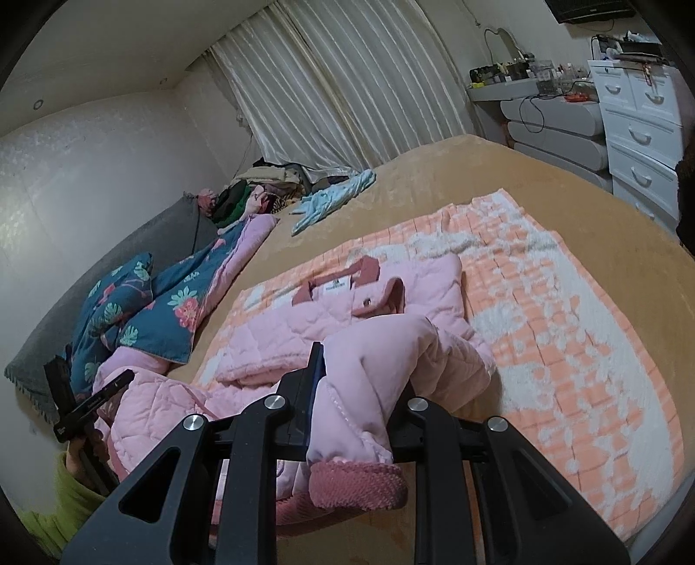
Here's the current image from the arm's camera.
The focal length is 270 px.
- blanket pixel: <565, 326>
- depth to the spot at <466, 114>: 216.1 centimetres
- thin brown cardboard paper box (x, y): not in the image
- rose knit cuff visible: yep
- jacket pixel: <391, 300>
- the spot at <381, 267> vs the spot at <244, 193> closest: the spot at <381, 267>
